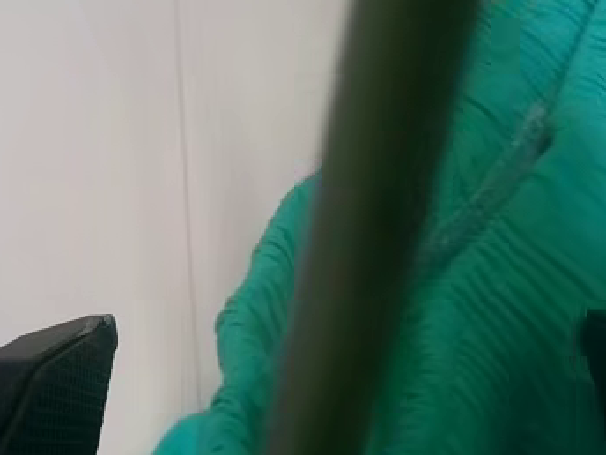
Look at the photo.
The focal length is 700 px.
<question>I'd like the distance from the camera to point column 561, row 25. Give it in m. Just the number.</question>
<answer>0.14</answer>
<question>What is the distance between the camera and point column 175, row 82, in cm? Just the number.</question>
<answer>24</answer>
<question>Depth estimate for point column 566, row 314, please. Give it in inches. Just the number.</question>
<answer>4</answer>
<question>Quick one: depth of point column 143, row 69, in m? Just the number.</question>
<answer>0.25</answer>
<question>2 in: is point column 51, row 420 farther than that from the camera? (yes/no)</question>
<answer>yes</answer>
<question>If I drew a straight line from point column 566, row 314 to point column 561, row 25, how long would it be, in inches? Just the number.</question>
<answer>3</answer>
